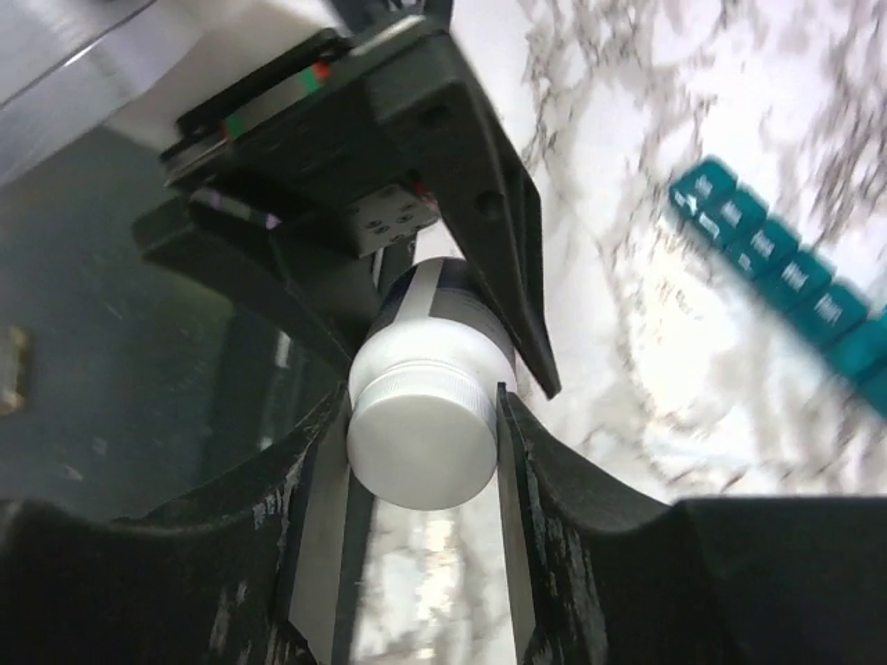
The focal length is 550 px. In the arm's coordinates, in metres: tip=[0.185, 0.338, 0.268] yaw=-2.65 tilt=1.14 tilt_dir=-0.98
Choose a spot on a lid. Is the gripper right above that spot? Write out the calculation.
Lid: pixel (423, 421)
Spot straight below the gripper: (512, 450)
Error right in the image ≈ 0.004 m
Error up in the image ≈ -0.005 m (measured in the arm's xy plane; from this camera angle, the point appears above the landing spot)
Image right, in the arm's axes = (cos(yaw), sin(yaw)) = (cos(-2.65), sin(-2.65)) = (-0.882, -0.472)
Image up, in the arm's axes = (-sin(yaw), cos(yaw)) = (0.472, -0.882)
Move = error right × image right + error up × image up = 0.004 × (-0.882, -0.472) + (-0.005) × (0.472, -0.882) = (-0.006, 0.003) m
New position = tip + move = (0.185, 0.338) + (-0.006, 0.003) = (0.179, 0.341) m
Length of the move = √((-0.006)² + 0.003²) = 0.007 m
Lined up (within 0.02 m)? 0.007 < 0.02, so yes
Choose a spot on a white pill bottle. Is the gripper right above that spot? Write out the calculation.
White pill bottle: pixel (433, 360)
Spot straight below the gripper: (512, 450)
Error right in the image ≈ 0.006 m (measured in the arm's xy plane; from this camera angle, the point appears left of the landing spot)
Error up in the image ≈ 0.011 m
Image right, in the arm's axes = (cos(yaw), sin(yaw)) = (cos(-2.65), sin(-2.65)) = (-0.882, -0.472)
Image up, in the arm's axes = (-sin(yaw), cos(yaw)) = (0.472, -0.882)
Move = error right × image right + error up × image up = 0.006 × (-0.882, -0.472) + 0.011 × (0.472, -0.882) = (0.000, -0.013) m
New position = tip + move = (0.185, 0.338) + (0.000, -0.013) = (0.185, 0.325) m
Length of the move = √(0.000² + (-0.013)²) = 0.013 m
Lined up (within 0.02 m)? 0.013 < 0.02, so yes
